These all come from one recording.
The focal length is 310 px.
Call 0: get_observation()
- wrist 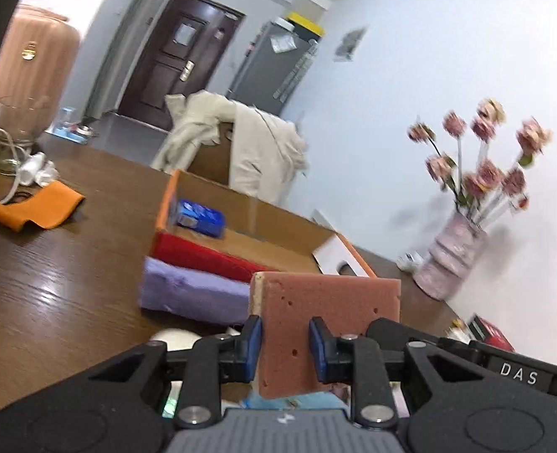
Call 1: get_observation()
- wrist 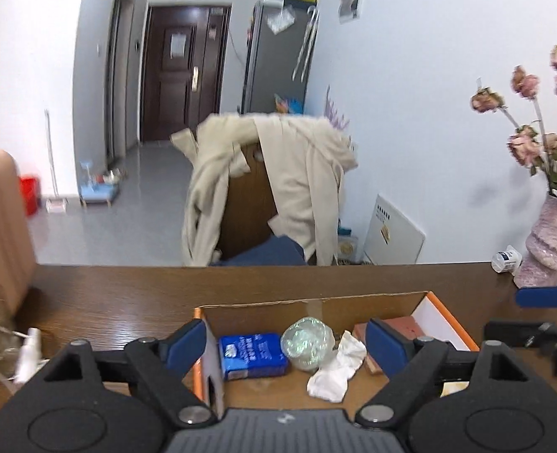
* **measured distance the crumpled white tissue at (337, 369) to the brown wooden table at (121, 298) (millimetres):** 326
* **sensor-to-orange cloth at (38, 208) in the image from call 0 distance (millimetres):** 302
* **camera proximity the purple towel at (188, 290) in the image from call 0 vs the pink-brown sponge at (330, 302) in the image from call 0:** pink-brown sponge
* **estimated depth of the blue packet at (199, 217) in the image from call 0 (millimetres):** 468
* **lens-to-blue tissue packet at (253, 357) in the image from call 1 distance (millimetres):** 333
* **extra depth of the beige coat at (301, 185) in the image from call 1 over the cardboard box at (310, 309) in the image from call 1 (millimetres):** 628
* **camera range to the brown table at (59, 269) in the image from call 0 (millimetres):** 258
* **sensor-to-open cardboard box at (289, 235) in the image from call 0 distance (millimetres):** 583
